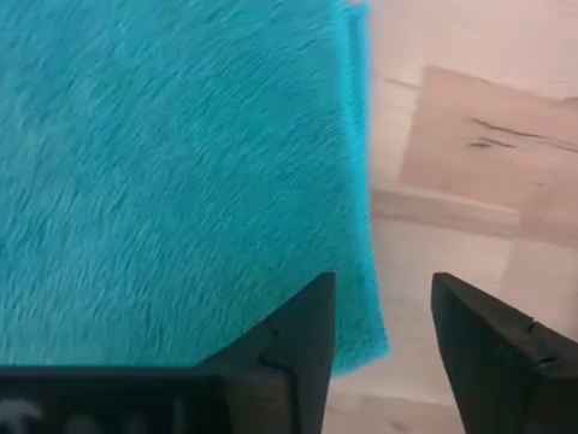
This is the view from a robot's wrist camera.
depth at the teal towel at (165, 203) - 5.2 inches.
L/R offset from the jaws to the teal towel - Left: 2.9 inches.
fingers-to-teal towel vertical offset, gripper frame - Up: 0.6 inches.
